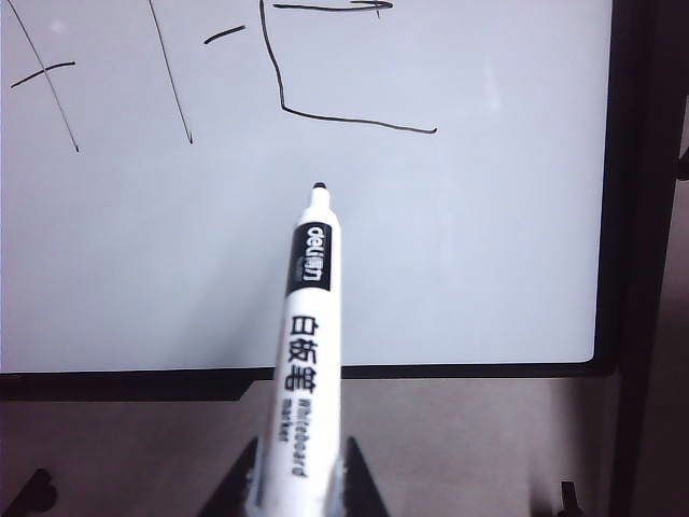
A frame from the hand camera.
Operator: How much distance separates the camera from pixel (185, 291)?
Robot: 17.3 inches
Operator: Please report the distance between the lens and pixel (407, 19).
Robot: 11.3 inches
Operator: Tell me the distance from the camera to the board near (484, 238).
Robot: 14.2 inches
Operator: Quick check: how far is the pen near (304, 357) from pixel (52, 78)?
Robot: 13.7 inches
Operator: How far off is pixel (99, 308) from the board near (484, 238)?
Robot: 14.3 inches
